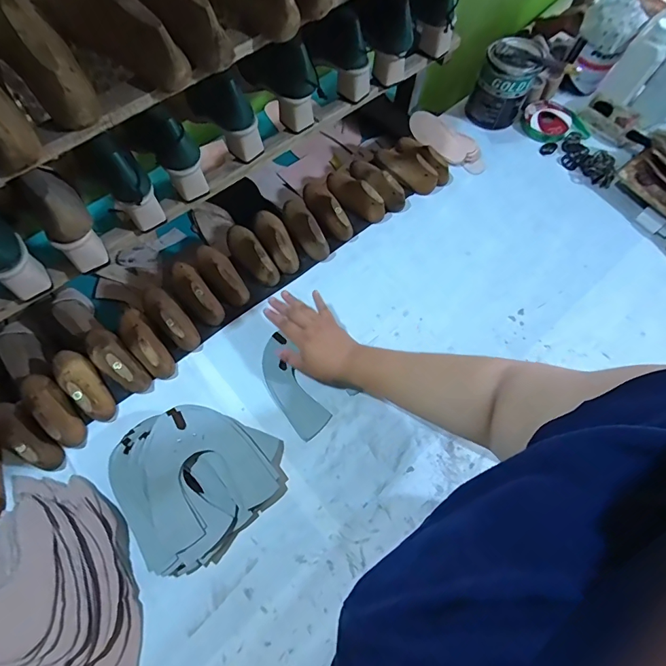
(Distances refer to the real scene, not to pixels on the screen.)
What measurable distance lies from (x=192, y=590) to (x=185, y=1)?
715 mm

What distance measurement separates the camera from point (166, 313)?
64.3 cm

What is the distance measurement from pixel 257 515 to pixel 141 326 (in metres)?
0.342

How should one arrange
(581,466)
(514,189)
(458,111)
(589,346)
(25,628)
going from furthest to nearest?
(458,111) > (514,189) > (589,346) > (25,628) > (581,466)

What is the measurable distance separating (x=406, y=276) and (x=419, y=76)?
1.821 ft

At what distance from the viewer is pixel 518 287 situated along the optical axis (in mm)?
740

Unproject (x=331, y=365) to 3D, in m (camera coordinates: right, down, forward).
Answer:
(-0.002, 0.048, 0.593)

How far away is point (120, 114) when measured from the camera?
18.68 inches

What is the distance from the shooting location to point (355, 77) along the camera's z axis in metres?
0.707

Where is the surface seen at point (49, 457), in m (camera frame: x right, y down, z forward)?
(-0.408, 0.179, 0.589)

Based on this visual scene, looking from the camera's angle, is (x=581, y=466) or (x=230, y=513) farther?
(x=230, y=513)

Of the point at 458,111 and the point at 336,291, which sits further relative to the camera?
the point at 458,111

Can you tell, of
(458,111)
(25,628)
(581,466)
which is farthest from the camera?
(458,111)

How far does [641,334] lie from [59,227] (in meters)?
0.910

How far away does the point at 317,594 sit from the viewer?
559 mm

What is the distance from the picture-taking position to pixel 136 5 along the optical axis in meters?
0.418

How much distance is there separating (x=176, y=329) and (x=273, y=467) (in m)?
0.259

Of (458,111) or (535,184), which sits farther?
(458,111)

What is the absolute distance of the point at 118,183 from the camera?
21.61 inches

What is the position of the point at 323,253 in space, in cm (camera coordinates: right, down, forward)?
(-1.8, -14.3, 73.5)

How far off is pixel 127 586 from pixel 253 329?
400 mm

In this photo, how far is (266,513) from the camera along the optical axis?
1.960 ft

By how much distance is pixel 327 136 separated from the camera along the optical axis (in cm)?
103.2
